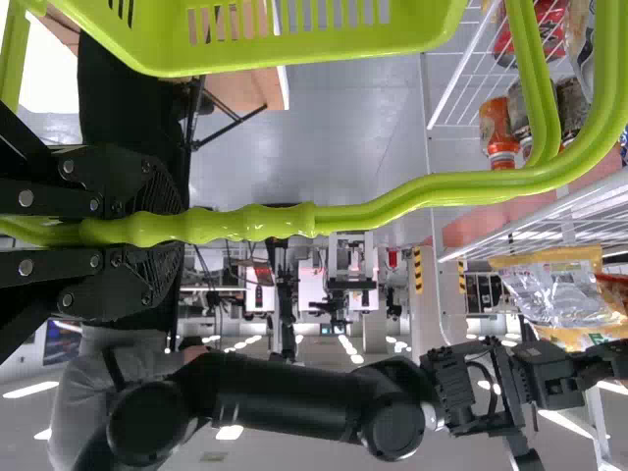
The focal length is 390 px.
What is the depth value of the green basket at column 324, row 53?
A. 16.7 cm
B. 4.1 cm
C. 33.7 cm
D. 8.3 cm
C. 33.7 cm
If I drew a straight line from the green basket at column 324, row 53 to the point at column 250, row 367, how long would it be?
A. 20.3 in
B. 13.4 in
B. 13.4 in
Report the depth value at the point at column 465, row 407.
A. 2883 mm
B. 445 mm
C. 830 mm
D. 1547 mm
B. 445 mm
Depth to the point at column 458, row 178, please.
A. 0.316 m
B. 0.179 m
B. 0.179 m
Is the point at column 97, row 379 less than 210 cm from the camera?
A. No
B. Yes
B. Yes
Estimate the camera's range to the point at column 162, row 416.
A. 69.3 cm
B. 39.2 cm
B. 39.2 cm
